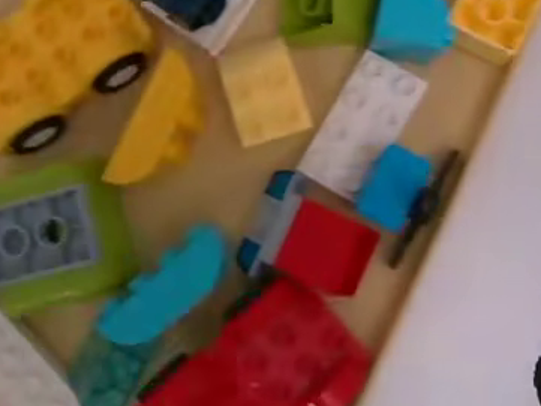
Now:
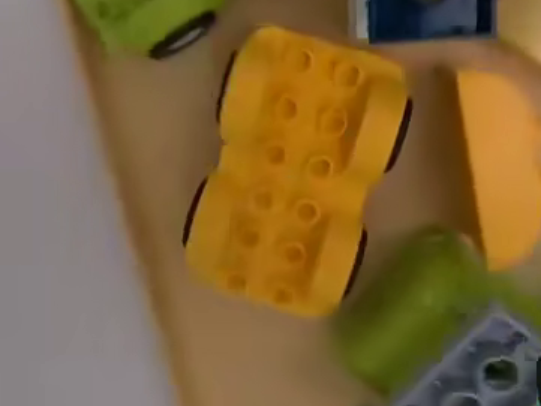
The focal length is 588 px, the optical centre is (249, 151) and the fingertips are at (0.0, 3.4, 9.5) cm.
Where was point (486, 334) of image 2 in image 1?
[61, 200]
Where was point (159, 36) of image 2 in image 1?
out of view
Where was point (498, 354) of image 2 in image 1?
[59, 216]
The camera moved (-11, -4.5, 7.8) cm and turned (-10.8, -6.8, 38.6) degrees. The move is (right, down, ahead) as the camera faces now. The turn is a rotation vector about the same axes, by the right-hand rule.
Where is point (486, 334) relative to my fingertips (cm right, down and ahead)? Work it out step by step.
Match in image 1: (61, 200)
Lens distortion: small
With the camera's turn undone = (61, 200) rotated by (10.8, 6.8, -38.6) degrees = (166, 177)
Disparity in x = 166 - 486 = -320 px
Pixels from centre = 166 - 249 = -83 px
Depth = (focal length · move right - pixels from centre · move ahead) / disparity = (588 · (-11) - (-83) · 7.8) / (-320) = (-6468 - (-647.4)) / (-320) = -5820.6 / (-320) = 18.2 cm
Right of the camera = (x - centre x) · depth / focal length = (486 - 249) · 18.2 / 588 = 7.3 cm
Down from the camera = (y - centre y) · depth / focal length = (334 - 151) · 18.2 / 588 = 5.7 cm
Offset = (right, down, depth) - fingertips = (7.3, 5.7, 18.2) - (0.0, 3.4, 9.5) = (7.3, 2.3, 8.7) cm
If I closed now, would that point be between the fingertips? no
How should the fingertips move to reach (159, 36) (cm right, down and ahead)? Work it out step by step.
Match in image 1: out of view, so can't triangulate
Estimated depth ≈ 20.5 cm
Right of the camera = (x - centre x) · depth / focal length = (159 - 249) · 20.5 / 588 = -3.1 cm
Down from the camera = (y - centre y) · depth / focal length = (36 - 151) · 20.5 / 588 = -4.0 cm
Offset = (right, down, depth) - fingertips = (-3.1, -4.0, 20.5) - (0.0, 3.4, 9.5) = (-3.1, -7.4, 11.0) cm
If I closed now, would that point be between the fingertips? no
